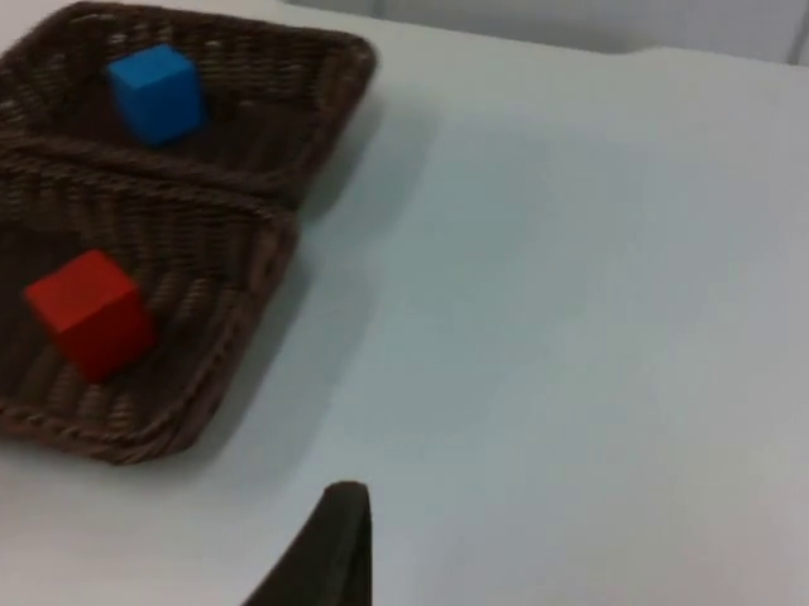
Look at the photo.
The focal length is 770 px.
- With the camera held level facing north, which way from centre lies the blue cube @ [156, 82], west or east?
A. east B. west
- B
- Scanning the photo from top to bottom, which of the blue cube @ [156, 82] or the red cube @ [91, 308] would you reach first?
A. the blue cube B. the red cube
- A
